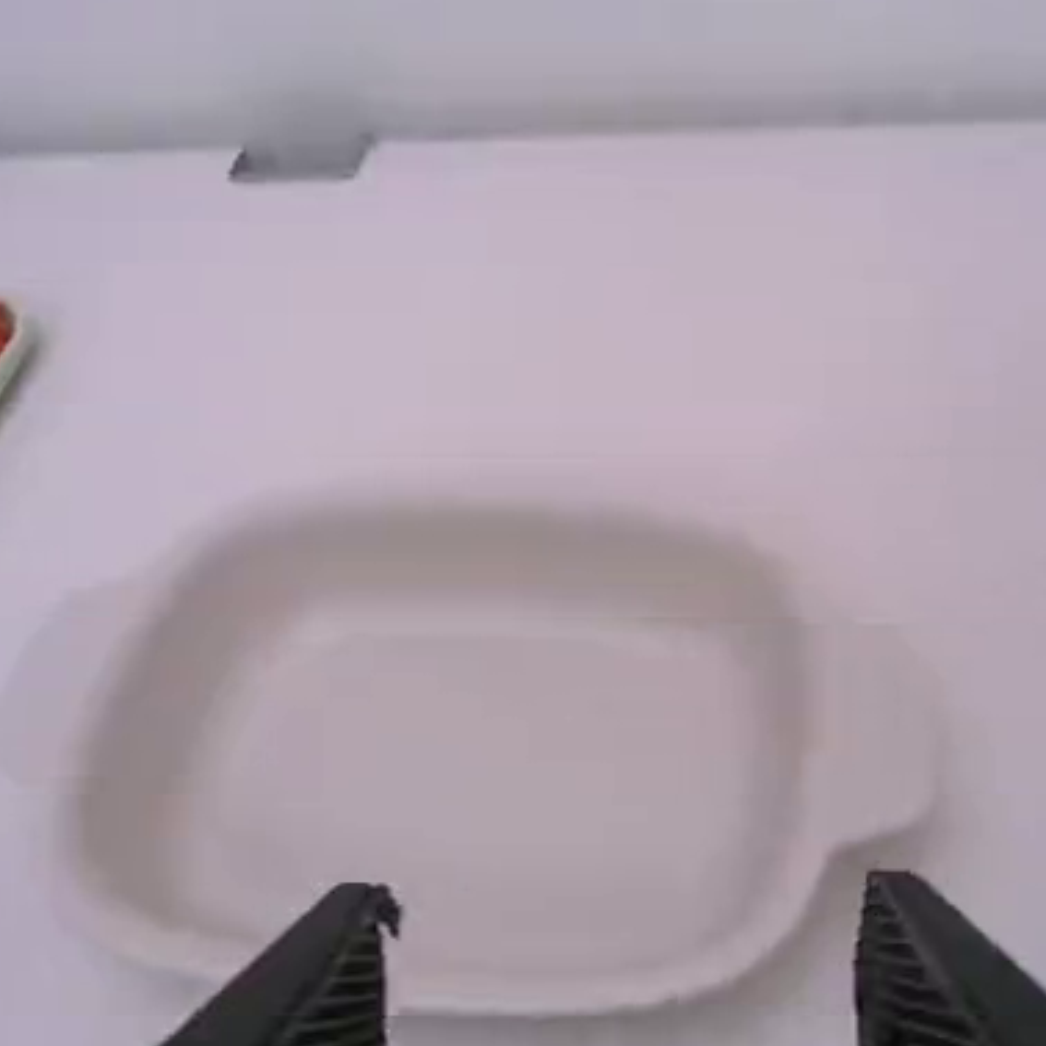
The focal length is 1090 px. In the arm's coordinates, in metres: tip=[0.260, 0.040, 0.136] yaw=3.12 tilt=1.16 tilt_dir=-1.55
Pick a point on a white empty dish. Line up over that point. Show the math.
White empty dish: at (469, 734)
Where the gripper would land: below the image
Gap right in the image ≈ -0.062 m
Gap up in the image ≈ 0.125 m
Image right, in the arm's axes = (cos(yaw), sin(yaw)) = (cos(3.12), sin(3.12)) = (-1.000, 0.022)
Image up, in the arm's axes = (-sin(yaw), cos(yaw)) = (-0.022, -1.000)
Move = gap right × image right + gap up × image up = -0.062 × (-1.000, 0.022) + 0.125 × (-0.022, -1.000) = (0.059, -0.126) m
Goal = tip + move = (0.260, 0.040) + (0.059, -0.126) = (0.319, -0.086) m
Distance to move = √(0.059² + (-0.126)²) = 0.139 m
Lined up before the move (within 0.02 m)? 0.139 ≥ 0.02, so no
